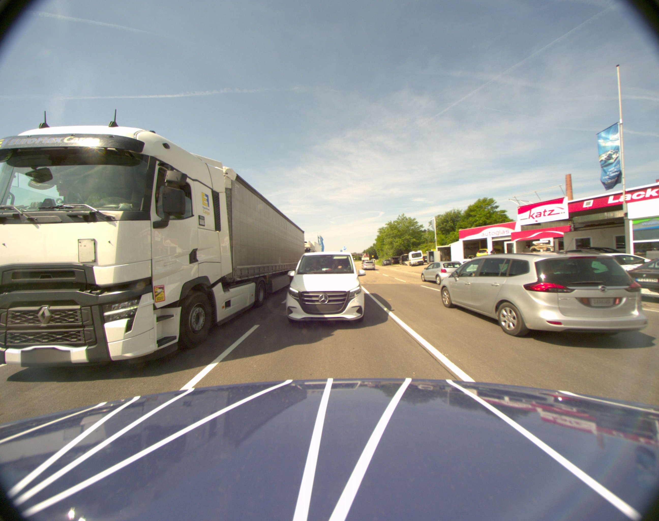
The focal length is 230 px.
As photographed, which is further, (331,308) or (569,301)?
(331,308)

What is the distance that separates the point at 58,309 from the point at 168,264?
1268 millimetres

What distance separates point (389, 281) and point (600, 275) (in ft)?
48.4

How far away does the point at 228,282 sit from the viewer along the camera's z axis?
19.0ft

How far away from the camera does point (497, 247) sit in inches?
1313

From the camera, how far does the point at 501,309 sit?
4.69 meters

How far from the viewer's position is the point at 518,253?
26.1 metres

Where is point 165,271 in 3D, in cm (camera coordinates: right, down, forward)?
(-255, 13, 356)

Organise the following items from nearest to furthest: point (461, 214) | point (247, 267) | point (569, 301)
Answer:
1. point (569, 301)
2. point (247, 267)
3. point (461, 214)

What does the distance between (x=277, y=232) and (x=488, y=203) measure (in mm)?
41807

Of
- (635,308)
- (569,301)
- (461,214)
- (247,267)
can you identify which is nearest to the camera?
(635,308)

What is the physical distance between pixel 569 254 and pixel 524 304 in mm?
19757

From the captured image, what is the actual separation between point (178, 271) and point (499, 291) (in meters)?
6.21

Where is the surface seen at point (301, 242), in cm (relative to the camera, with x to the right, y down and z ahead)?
(-221, -160, 1758)

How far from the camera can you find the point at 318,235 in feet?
241

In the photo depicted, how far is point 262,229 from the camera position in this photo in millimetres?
8533

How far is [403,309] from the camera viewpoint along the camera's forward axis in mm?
7823

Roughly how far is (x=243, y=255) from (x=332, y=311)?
321 cm

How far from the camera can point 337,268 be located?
724 cm

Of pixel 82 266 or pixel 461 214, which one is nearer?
pixel 82 266

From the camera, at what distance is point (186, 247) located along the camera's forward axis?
13.4 ft

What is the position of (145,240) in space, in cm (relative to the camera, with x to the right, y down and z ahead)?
(-260, -31, 324)
